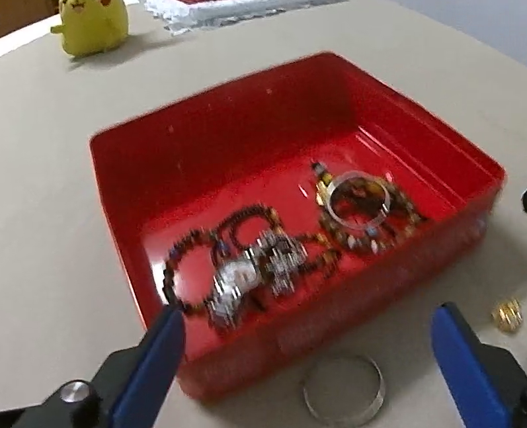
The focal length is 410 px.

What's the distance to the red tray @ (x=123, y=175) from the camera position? 35.1 centimeters
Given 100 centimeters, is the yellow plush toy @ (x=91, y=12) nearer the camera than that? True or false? true
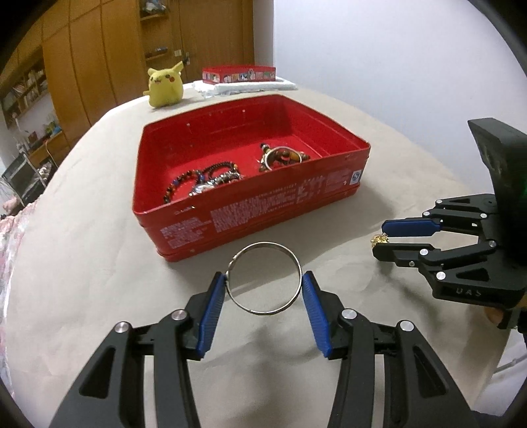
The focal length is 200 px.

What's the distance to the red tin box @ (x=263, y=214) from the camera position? 18.8 centimeters
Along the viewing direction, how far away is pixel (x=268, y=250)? 18.8 centimeters
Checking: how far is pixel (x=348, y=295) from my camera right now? 15.4 centimeters
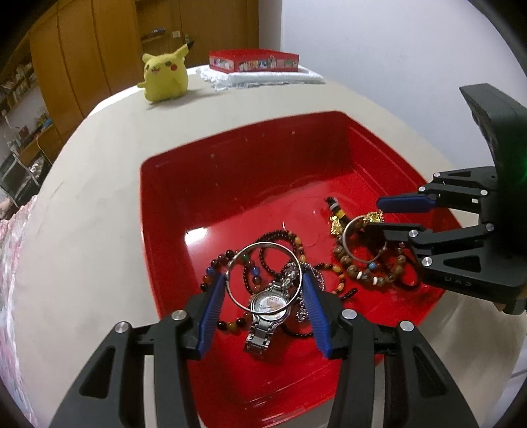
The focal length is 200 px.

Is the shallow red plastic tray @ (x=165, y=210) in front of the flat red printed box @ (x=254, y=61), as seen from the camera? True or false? true
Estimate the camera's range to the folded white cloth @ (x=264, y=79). 46.0 centimeters
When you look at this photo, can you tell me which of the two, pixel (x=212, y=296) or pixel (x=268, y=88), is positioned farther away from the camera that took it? pixel (x=268, y=88)
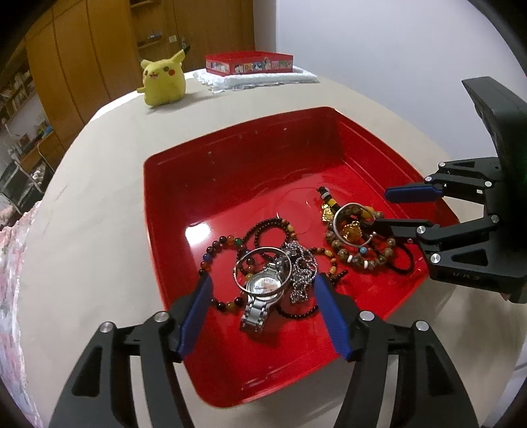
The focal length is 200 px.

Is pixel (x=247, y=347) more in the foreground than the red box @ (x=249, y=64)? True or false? true
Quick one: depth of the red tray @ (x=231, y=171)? 24.5 centimeters
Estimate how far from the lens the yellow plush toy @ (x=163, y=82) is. 38.4 centimeters
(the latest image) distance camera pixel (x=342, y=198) 22.9 centimeters
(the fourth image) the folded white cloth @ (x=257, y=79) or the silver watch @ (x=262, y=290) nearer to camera the silver watch
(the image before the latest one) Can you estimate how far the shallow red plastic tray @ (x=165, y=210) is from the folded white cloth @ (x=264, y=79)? 48.7 centimeters
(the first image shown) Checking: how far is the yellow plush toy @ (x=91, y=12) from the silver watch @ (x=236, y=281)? 55.0 centimeters
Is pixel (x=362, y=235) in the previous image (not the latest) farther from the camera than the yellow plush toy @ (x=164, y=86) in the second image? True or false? false
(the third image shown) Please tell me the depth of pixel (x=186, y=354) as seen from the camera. 6.0 centimeters
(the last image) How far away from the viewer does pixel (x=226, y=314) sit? 16.0 centimeters
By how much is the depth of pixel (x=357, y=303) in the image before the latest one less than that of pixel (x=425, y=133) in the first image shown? 15.2 centimeters
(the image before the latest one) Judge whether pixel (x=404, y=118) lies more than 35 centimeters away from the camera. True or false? true
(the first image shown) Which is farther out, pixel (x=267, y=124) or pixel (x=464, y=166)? pixel (x=267, y=124)
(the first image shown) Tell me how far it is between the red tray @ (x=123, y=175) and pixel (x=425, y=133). 26.5 centimeters
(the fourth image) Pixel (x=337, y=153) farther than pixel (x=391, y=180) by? 6.5 centimeters
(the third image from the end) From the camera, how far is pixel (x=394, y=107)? 80.8 centimeters
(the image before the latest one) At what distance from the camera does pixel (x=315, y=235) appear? 20.0 centimeters
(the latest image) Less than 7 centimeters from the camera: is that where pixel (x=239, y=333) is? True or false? false
